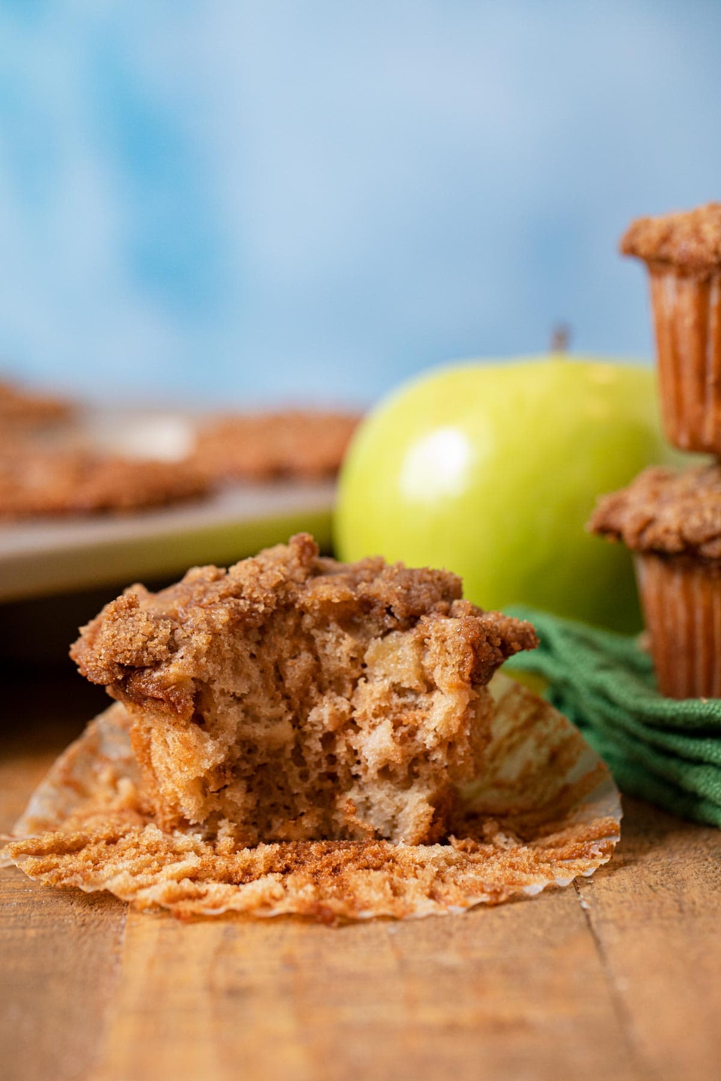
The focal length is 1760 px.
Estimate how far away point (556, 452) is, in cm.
38.9
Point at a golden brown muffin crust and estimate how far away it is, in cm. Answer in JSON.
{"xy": [305, 693], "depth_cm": 29.3}
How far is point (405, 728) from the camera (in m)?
0.289
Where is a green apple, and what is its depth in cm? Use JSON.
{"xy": [506, 481], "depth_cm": 38.9}
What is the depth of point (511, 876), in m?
0.276
